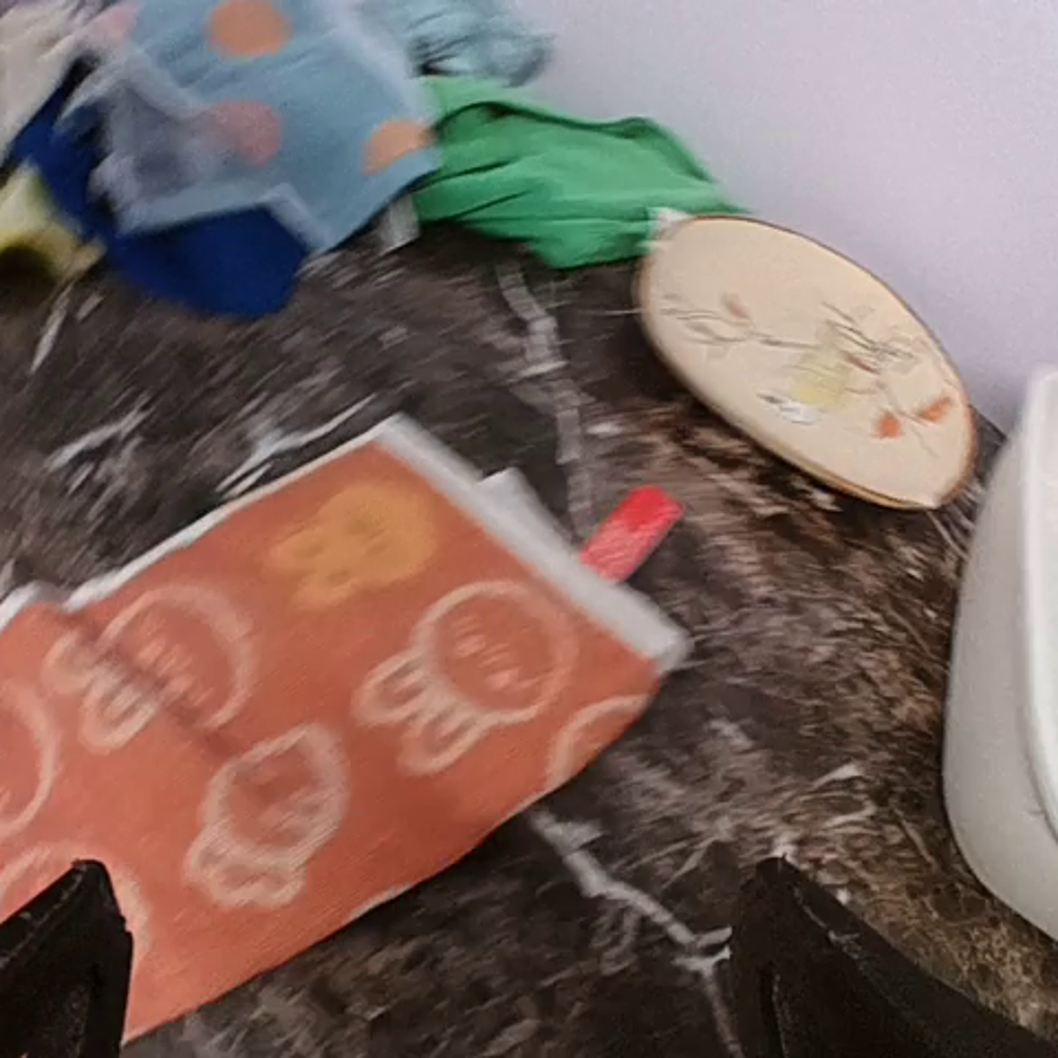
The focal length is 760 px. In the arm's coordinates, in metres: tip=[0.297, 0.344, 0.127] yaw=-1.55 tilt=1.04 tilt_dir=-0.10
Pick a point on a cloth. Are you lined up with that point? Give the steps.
Cloth: pixel (243, 104)
Where the gripper would land if it went straight down: (351, 943)
Offset right in the image ≈ -0.080 m
Offset up in the image ≈ 0.351 m
Image right, in the arm's axes = (cos(yaw), sin(yaw)) = (cos(-1.55), sin(-1.55)) = (0.021, -1.000)
Image up, in the arm's axes = (-sin(yaw), cos(yaw)) = (1.000, 0.021)
Move = offset right · image right + offset up · image up = -0.080 · (0.021, -1.000) + 0.351 · (1.000, 0.021) = (0.349, 0.087) m
New position = tip + move = (0.297, 0.344) + (0.349, 0.087) = (0.646, 0.431) m
Distance to move = √(0.349² + 0.087²) = 0.360 m
Lined up (within 0.02 m)? 0.360 ≥ 0.02, so no
